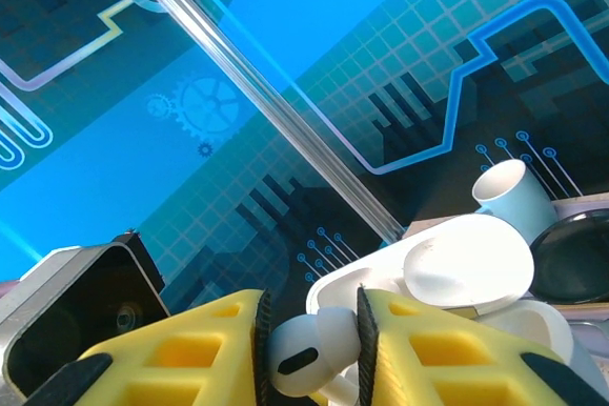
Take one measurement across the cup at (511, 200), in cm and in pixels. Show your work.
Physical size ~ 11.2 cm
Edges: (485, 171), (541, 232)
Size in the image = sqrt((541 - 485)**2 + (232 - 171)**2) = 83 px
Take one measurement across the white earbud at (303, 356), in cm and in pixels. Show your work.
Physical size ~ 1.8 cm
Edges: (268, 356), (358, 356)
Size in the image = 358 - 268 = 90 px
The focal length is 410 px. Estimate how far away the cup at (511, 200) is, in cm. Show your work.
Distance from the camera = focal length * physical size / size in the image = 410 * 11.2 / 83 = 55.3 cm
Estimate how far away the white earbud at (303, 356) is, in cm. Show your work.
Distance from the camera = focal length * physical size / size in the image = 410 * 1.8 / 90 = 8.2 cm
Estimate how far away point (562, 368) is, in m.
0.058
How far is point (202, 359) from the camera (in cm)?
7.1
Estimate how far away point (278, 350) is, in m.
0.080
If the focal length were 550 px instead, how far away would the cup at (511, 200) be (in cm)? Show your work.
Distance from the camera = focal length * physical size / size in the image = 550 * 11.2 / 83 = 74.2 cm
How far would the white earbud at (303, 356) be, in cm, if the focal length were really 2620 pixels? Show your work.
Distance from the camera = focal length * physical size / size in the image = 2620 * 1.8 / 90 = 52.4 cm
